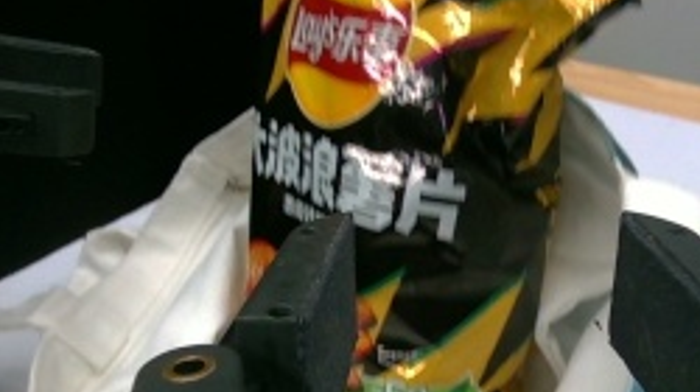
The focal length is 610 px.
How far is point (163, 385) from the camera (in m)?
0.066
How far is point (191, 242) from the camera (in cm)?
33.4
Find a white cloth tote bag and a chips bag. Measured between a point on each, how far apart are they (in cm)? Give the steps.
White cloth tote bag: pixel (147, 298), depth: about 30.4 cm
Chips bag: pixel (410, 107), depth: about 19.3 cm
Difference in the image plane: about 15.5 cm
Depth difference = 30.4 - 19.3 = 11.1 cm
Total distance = sqrt(difference in the image plane^2 + depth difference^2) = sqrt(15.5^2 + 11.1^2) = 19.1 cm
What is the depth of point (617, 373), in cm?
19.9
